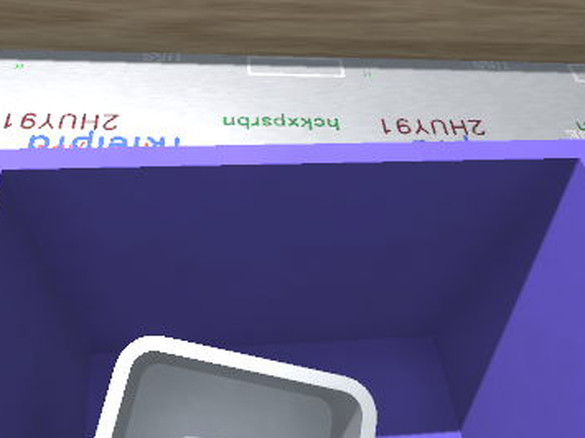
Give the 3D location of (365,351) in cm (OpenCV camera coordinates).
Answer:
(5.8, 10.7, 43.7)

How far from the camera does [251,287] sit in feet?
1.143

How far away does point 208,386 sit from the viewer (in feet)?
1.072

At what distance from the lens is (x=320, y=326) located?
0.413 meters

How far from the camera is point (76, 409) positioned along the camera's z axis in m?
0.352

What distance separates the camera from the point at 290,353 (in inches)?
16.85

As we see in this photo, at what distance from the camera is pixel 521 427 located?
33.2 centimetres

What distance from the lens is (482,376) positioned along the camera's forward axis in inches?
14.82

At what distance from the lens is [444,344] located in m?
0.433

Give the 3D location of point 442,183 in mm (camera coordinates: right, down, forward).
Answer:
(76, -18, 282)

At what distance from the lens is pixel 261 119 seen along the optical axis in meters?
0.583

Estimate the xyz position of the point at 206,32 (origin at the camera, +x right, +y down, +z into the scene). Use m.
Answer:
(-0.101, -0.219, 0.632)
